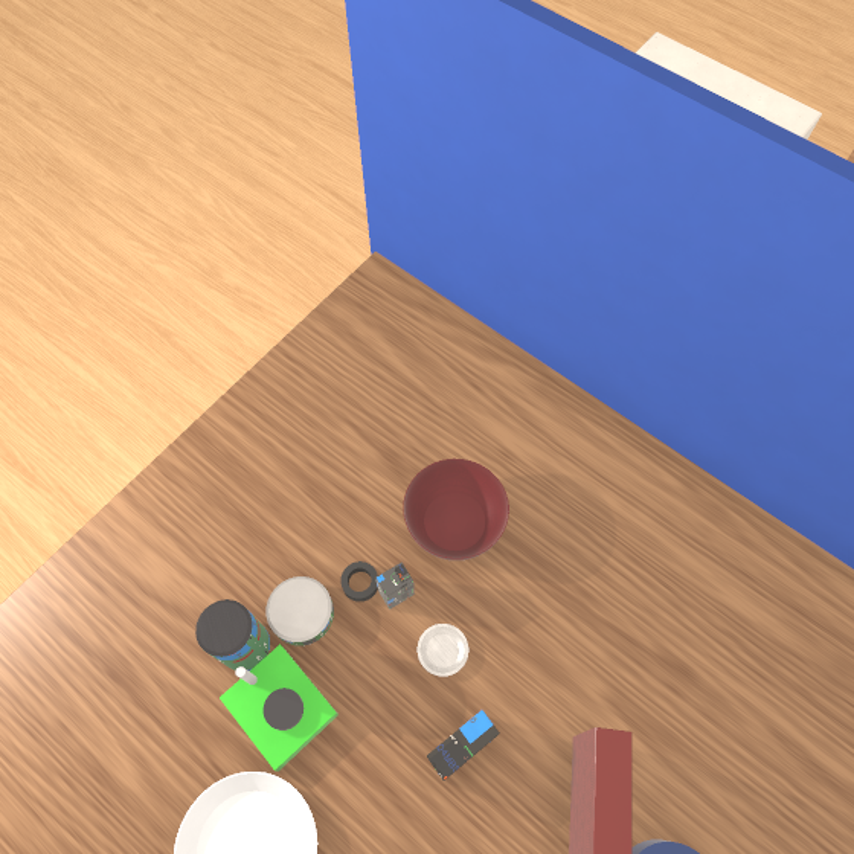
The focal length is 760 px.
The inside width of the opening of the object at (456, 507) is 13.9 cm.
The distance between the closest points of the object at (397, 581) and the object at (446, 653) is 4.9 cm.
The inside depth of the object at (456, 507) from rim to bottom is 5.7 cm.
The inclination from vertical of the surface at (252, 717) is 90 degrees.
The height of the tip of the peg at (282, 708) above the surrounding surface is 1.2 cm.
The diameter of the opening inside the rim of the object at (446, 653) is 5.8 cm.
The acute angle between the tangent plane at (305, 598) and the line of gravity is 90 degrees.
